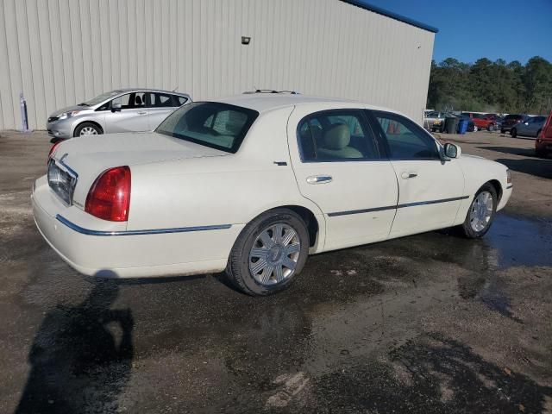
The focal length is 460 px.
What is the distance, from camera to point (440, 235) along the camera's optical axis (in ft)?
18.7

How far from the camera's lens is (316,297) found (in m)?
3.75

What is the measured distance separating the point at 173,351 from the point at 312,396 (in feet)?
3.02

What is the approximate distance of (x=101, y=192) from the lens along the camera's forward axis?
2906mm

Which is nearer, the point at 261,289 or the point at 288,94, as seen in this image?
the point at 261,289

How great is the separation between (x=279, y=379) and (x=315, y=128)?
206 cm

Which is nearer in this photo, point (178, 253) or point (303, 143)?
point (178, 253)

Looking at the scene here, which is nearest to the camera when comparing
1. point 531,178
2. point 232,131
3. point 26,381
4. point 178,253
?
point 26,381

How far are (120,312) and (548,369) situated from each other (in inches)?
113

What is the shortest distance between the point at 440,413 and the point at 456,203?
9.88 ft

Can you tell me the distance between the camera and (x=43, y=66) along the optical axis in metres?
14.5

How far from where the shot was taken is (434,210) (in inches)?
187

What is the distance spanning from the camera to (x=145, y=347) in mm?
2902

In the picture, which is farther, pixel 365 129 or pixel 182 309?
pixel 365 129

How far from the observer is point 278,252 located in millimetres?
3648

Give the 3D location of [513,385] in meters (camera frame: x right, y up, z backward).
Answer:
(1.39, -1.05, -2.71)

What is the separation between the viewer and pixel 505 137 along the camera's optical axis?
30328 mm

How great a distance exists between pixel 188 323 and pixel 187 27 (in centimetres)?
1524

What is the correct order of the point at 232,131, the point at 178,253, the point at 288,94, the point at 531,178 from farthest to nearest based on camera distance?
the point at 531,178
the point at 288,94
the point at 232,131
the point at 178,253

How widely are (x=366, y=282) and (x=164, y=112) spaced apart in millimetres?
9338

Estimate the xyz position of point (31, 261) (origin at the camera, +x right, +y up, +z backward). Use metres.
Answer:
(-2.20, -0.49, -4.16)

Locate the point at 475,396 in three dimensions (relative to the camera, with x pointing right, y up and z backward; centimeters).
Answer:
(112, -106, -259)

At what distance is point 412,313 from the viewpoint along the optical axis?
3.58 meters
